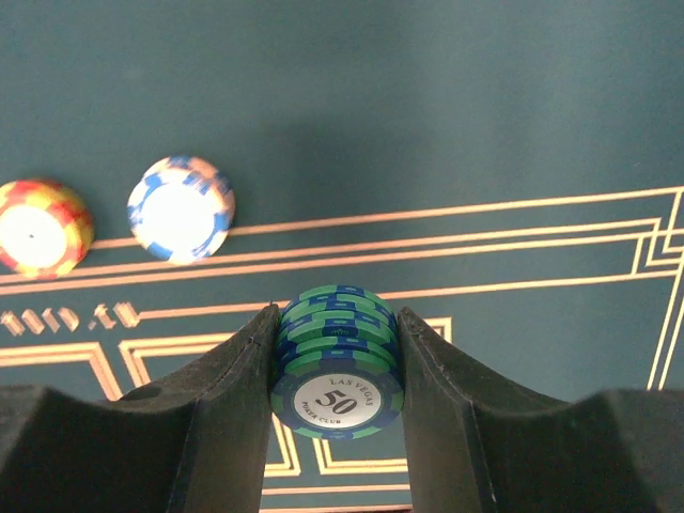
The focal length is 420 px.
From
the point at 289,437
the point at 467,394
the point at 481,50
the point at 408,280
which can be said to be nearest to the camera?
the point at 467,394

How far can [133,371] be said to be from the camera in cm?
22.6

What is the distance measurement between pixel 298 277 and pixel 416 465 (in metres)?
0.107

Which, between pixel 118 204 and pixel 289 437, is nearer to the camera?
pixel 118 204

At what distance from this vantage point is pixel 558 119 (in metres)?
0.161

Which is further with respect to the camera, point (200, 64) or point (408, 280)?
point (408, 280)

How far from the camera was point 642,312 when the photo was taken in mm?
198

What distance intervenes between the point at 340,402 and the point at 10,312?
0.192 m

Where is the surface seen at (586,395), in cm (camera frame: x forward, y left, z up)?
(22.8, -13.4, -7.4)

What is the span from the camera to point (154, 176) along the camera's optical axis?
0.164m

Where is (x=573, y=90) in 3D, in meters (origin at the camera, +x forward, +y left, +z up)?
(0.156, -0.087, 0.064)

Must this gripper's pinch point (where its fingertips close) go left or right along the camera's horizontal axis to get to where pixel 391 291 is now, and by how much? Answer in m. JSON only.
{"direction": "right", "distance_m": 0.025}

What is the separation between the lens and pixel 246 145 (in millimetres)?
169

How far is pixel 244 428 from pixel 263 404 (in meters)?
0.020

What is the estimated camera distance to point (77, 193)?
0.594 feet

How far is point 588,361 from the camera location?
0.212 m

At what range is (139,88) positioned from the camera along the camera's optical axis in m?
0.161

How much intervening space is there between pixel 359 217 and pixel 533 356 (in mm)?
116

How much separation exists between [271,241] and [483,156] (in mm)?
96

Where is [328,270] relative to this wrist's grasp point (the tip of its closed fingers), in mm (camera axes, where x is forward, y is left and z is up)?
(45, 5, 15)

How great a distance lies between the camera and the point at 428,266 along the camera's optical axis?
7.53 inches

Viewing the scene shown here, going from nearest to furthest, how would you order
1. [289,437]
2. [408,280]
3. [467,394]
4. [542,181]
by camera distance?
[467,394], [542,181], [408,280], [289,437]

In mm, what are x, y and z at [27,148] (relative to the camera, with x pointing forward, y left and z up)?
(173, 131, 47)

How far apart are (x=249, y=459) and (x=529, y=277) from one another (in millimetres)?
149

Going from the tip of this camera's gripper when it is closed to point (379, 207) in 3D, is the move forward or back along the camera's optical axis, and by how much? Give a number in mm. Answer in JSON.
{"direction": "forward", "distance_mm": 30}

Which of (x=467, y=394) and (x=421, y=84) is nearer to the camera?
(x=467, y=394)

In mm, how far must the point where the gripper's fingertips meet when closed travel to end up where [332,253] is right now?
47
